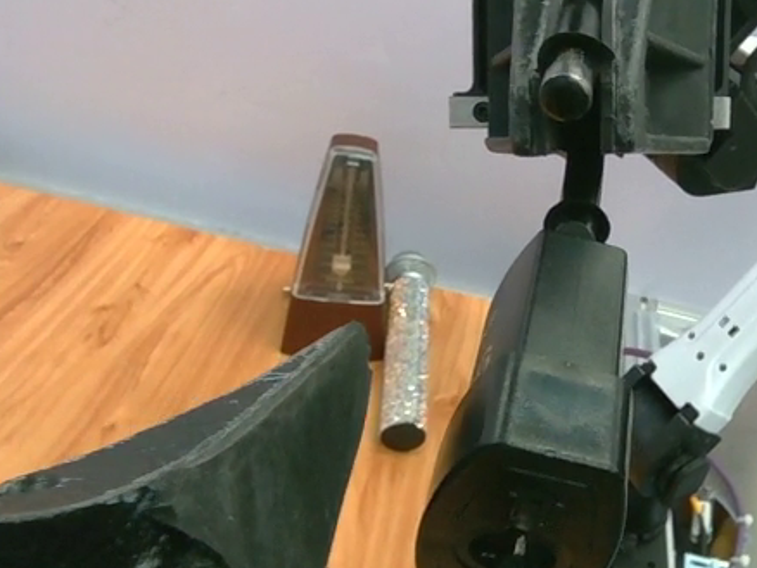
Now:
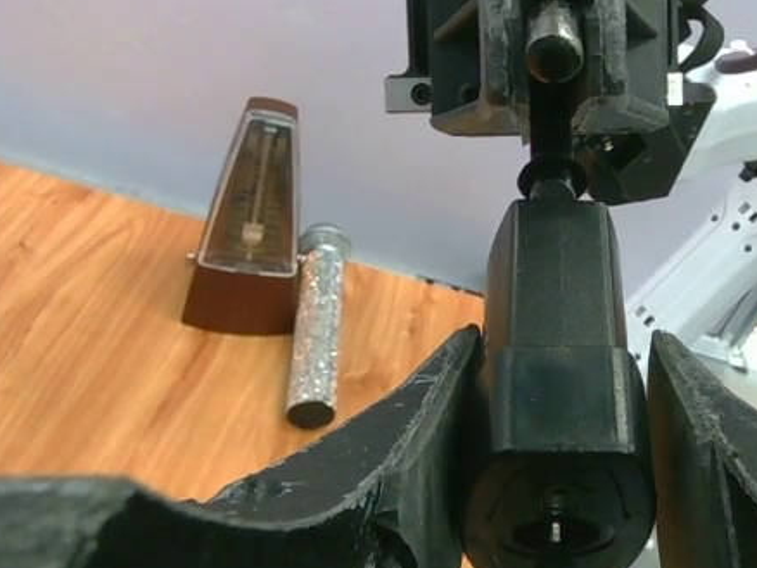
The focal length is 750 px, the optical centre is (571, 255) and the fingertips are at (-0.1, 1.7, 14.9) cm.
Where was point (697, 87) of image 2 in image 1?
out of view
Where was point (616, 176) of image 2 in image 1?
[702, 166]
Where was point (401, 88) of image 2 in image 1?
[464, 106]
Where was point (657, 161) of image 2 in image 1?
[744, 149]
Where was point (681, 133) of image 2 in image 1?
out of view
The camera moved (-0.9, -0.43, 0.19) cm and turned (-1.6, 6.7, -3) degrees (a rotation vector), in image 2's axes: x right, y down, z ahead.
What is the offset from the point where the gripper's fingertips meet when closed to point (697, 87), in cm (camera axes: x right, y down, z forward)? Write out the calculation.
In image 1: out of view, so can't triangulate
Estimated depth: about 36.2 cm
Right of the camera = (x - centre x) * depth / focal length = (697 - 571) * 36.2 / 750 = 6.1 cm
Down from the camera = (y - centre y) * depth / focal length = (87 - 255) * 36.2 / 750 = -8.1 cm
Offset = (right, down, depth) - fingertips = (6.1, -8.1, 36.2) - (-0.1, 1.7, 14.9) = (6.2, -9.8, 21.3) cm
If I closed now, would that point be between the fingertips? no
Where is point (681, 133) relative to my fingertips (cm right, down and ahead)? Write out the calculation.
In image 1: out of view, so can't triangulate
Estimated depth: about 33.5 cm
Right of the camera = (x - centre x) * depth / focal length = (681 - 571) * 33.5 / 750 = 4.9 cm
Down from the camera = (y - centre y) * depth / focal length = (133 - 255) * 33.5 / 750 = -5.4 cm
Offset = (right, down, depth) - fingertips = (4.9, -5.4, 33.5) - (-0.1, 1.7, 14.9) = (5.0, -7.1, 18.6) cm
If I closed now, would that point be between the fingertips? no
